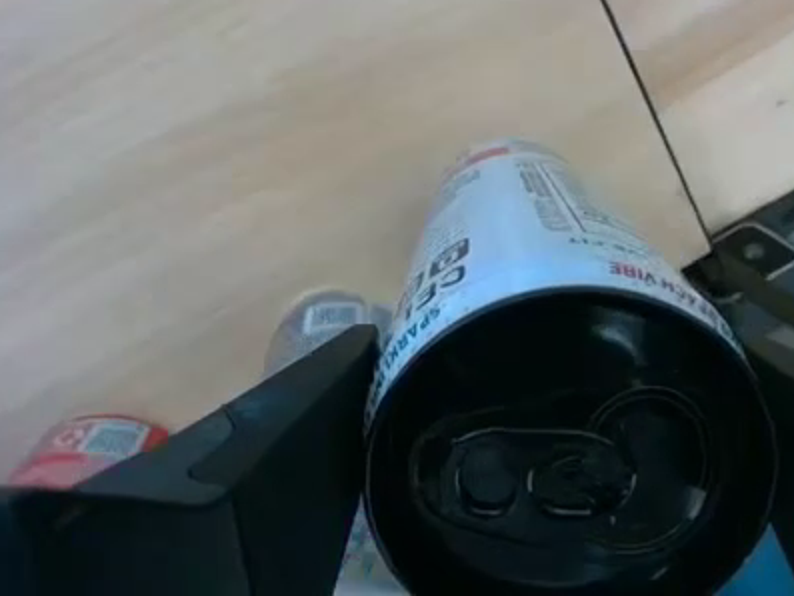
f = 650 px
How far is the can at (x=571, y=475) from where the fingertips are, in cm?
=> 2.9
